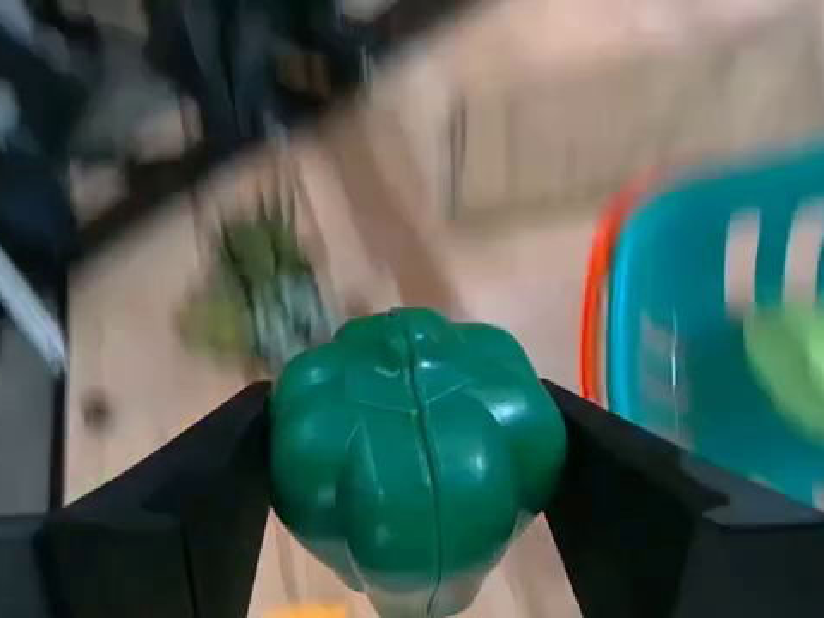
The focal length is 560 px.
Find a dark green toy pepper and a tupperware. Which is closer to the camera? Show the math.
Dark green toy pepper: pixel (416, 450), depth ≈ 7.8 cm
Tupperware: pixel (757, 294), depth ≈ 29.3 cm
Compare the depths: 7.8 < 29.3
Answer: dark green toy pepper
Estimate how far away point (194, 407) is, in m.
0.470
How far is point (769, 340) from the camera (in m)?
0.263
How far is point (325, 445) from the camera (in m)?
0.082
